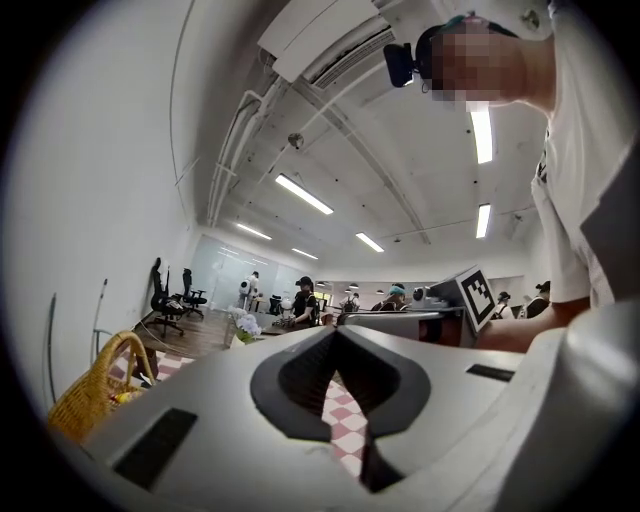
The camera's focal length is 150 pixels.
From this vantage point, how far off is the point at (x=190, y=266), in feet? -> 11.6
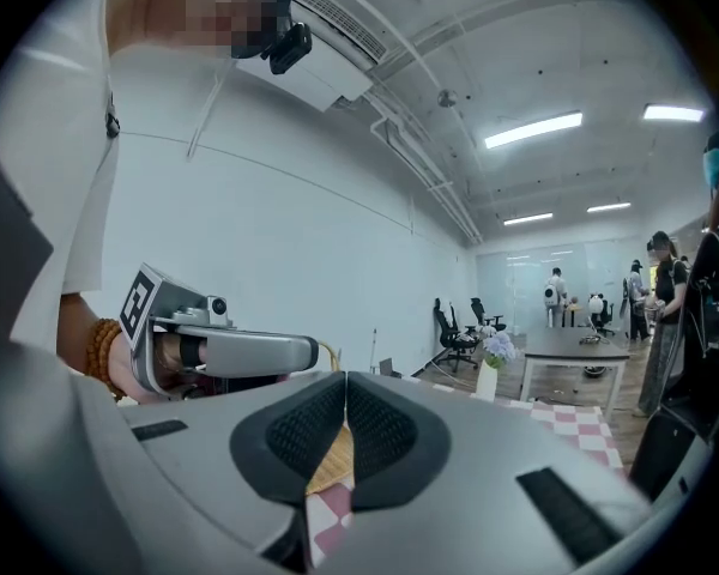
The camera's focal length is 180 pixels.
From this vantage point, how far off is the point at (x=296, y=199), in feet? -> 3.9
